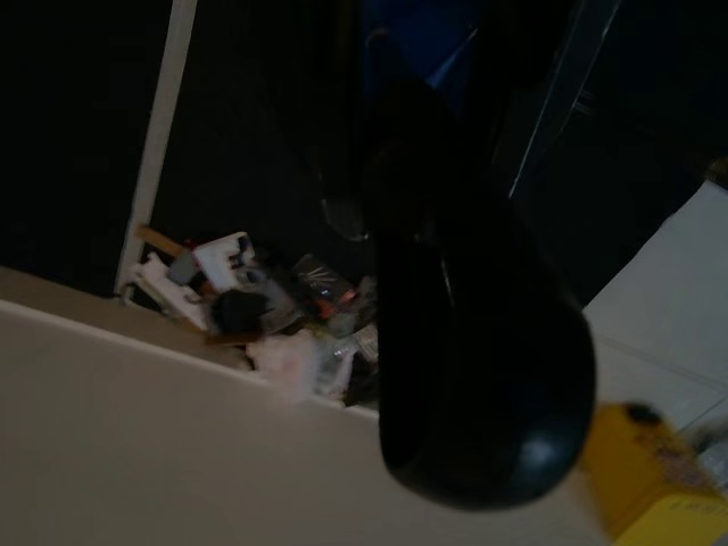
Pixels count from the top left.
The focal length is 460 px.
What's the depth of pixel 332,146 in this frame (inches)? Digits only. 2.8
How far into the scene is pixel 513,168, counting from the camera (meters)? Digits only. 0.075
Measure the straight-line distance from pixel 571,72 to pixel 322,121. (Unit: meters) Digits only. 0.036
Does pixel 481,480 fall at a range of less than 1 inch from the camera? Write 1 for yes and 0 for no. 0
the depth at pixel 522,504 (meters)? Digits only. 0.060
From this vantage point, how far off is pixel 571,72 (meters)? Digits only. 0.065
